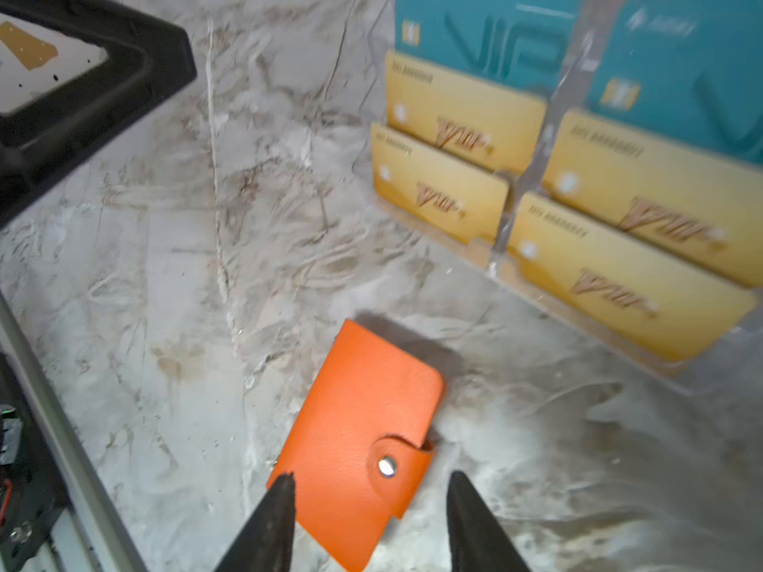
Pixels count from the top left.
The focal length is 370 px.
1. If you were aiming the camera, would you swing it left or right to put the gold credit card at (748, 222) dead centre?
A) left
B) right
B
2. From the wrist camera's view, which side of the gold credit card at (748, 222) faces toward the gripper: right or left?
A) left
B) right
A
